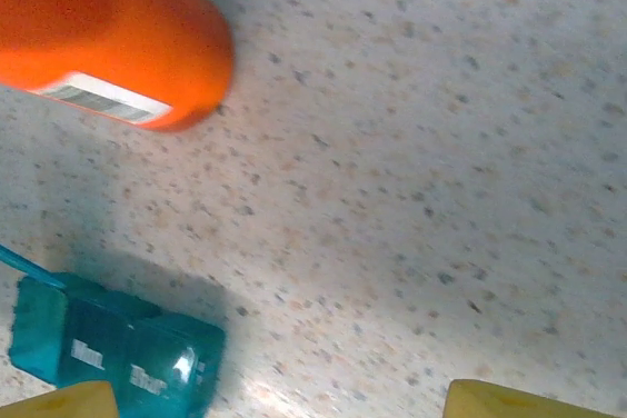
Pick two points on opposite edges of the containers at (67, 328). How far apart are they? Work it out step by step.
Real size: about 4.1 cm
Edge pixels: (47, 382), (86, 279)
Size in pixels = sqrt((86 - 47)^2 + (382 - 279)^2) = 110 px
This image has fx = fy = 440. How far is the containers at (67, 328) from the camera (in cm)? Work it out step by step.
Distance from the camera = focal length * real size / size in pixels = 440 * 4.1 / 110 = 16.4 cm
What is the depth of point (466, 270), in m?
0.132
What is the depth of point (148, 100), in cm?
13.2
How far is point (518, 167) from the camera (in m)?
0.126
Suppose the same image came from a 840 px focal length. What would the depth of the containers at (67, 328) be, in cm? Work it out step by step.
Distance from the camera = focal length * real size / size in pixels = 840 * 4.1 / 110 = 31.3 cm
